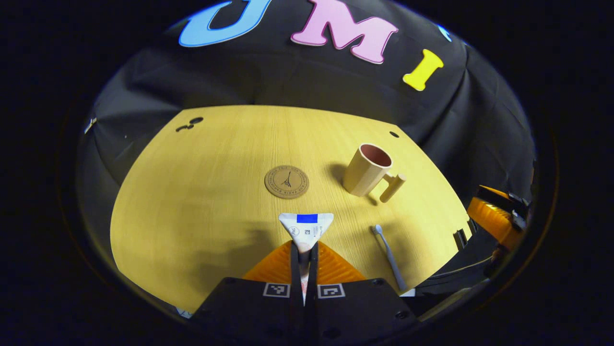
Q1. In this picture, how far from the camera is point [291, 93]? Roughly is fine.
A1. 20 inches.

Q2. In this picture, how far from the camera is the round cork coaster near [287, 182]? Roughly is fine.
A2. 12 inches.

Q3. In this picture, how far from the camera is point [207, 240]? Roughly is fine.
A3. 8 inches.

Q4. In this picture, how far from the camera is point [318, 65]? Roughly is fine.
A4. 16 inches.

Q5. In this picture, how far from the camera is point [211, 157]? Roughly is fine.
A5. 12 inches.

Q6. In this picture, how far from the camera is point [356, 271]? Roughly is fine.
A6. 3 inches.

